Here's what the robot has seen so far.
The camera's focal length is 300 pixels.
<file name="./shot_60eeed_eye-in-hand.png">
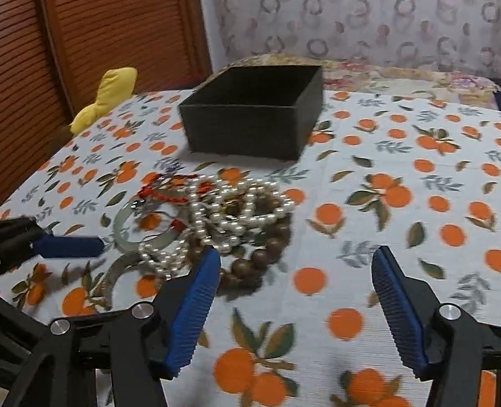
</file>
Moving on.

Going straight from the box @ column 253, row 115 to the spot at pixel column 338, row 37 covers 78.5 inches.
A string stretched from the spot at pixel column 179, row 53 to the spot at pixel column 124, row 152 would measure 43.4 inches.
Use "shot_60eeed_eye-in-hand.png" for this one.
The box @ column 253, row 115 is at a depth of 10.5 inches.
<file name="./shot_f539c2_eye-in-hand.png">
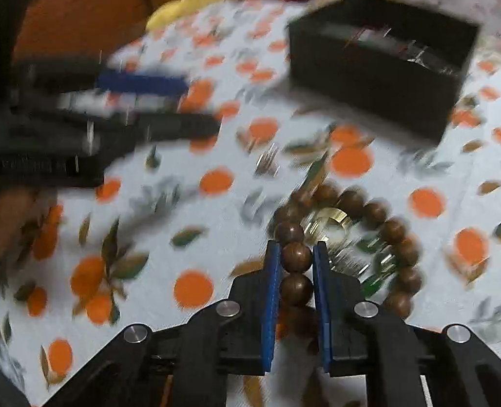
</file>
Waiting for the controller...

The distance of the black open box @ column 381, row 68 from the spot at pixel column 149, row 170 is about 6.6 inches.
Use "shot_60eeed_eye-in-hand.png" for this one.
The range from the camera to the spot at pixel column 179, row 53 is 49.6 inches.
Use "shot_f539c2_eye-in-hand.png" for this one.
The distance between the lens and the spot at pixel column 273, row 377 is 4.5 inches.
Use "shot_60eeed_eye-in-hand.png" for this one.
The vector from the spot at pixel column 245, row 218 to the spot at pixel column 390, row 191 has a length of 4.8 inches.
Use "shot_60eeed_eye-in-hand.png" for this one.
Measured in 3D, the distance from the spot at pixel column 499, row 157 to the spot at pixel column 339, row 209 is 7.6 inches.
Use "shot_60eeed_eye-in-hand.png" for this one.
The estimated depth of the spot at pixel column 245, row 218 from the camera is 8.5 inches.
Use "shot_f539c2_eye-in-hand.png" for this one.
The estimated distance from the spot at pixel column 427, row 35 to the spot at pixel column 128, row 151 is 10.6 inches.
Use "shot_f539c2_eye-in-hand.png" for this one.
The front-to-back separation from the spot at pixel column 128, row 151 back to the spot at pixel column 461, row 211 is 0.8 inches.
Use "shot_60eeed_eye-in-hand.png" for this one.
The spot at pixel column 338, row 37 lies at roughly 71.9 inches from the camera.
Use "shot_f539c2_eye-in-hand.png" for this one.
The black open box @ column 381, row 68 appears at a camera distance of 6.3 inches.
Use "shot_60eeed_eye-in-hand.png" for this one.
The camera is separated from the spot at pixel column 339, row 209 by 9.0 inches.
